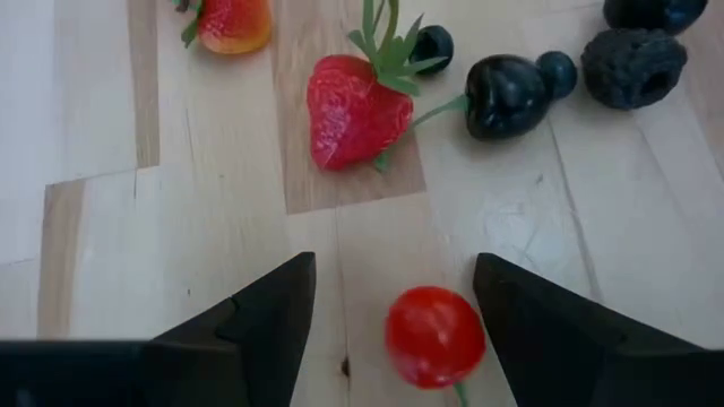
**Question:** Plotting raw top-origin pixel (x, y) centers on a standard y-up chart, which point sits nearer the chart's top, the dark berry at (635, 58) or the red fruit at (433, 329)?
**Answer:** The red fruit

**Question:** Would a person facing the camera need to reach to their right to get the dark berry?
**Answer:** No

**Question:** Making a two-panel strip of the dark berry and the red fruit at (433, 329) arranged as they are in the photo, which panel goes on the left, the dark berry or the red fruit at (433, 329)?
**Answer:** The red fruit

